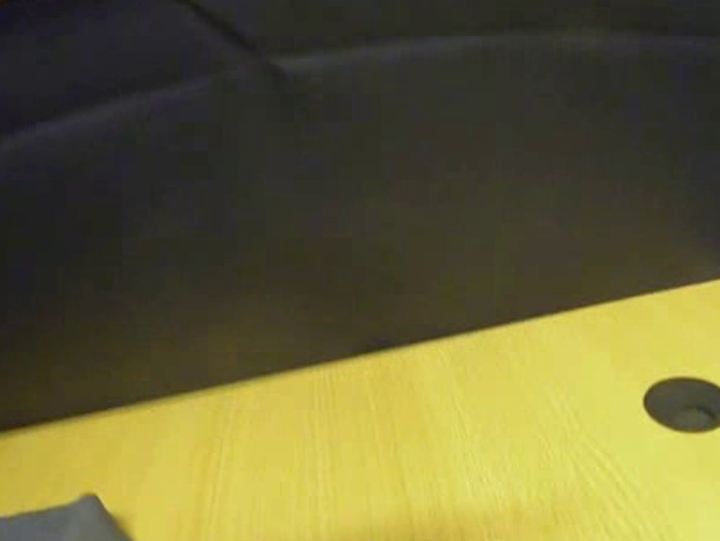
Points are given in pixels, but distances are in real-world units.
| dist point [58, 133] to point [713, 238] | 0.439 metres |
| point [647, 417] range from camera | 0.289 metres |
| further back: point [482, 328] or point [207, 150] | point [482, 328] |
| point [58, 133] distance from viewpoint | 0.259 metres |
